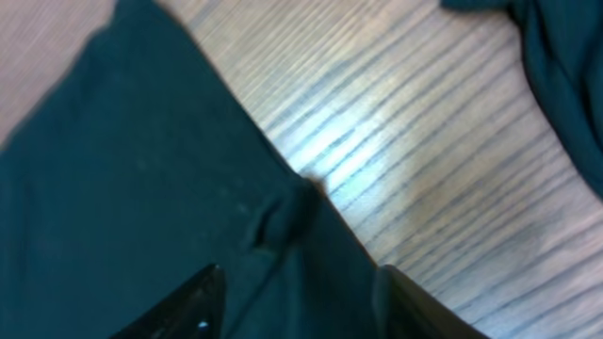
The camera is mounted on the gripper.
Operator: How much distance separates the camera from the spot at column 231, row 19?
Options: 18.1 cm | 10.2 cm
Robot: 18.1 cm
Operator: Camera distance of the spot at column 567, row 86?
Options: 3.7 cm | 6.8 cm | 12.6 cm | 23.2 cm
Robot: 12.6 cm
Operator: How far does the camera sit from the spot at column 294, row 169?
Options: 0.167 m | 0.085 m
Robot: 0.167 m
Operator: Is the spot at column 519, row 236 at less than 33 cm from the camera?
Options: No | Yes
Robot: Yes
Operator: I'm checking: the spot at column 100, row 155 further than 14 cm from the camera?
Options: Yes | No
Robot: Yes
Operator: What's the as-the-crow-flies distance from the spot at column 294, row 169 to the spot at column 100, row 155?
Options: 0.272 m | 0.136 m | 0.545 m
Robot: 0.136 m
